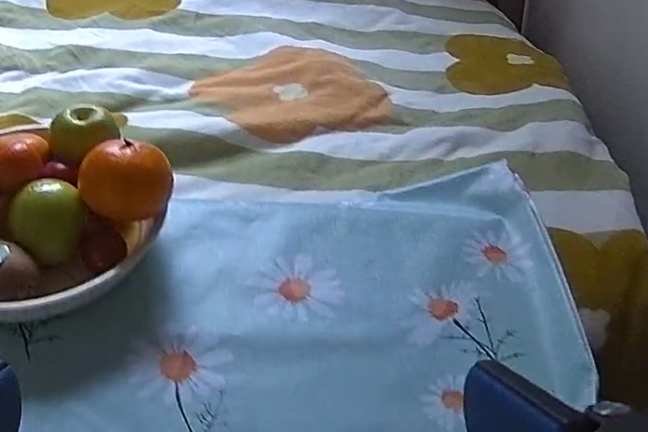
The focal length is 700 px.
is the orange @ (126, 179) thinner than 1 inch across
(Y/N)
N

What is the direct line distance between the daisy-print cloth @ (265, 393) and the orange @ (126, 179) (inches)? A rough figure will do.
approximately 6 inches

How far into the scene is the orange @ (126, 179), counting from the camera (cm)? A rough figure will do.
approximately 44 centimeters

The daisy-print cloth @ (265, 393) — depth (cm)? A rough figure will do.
approximately 39 centimeters

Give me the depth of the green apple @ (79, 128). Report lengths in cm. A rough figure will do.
approximately 48 centimeters

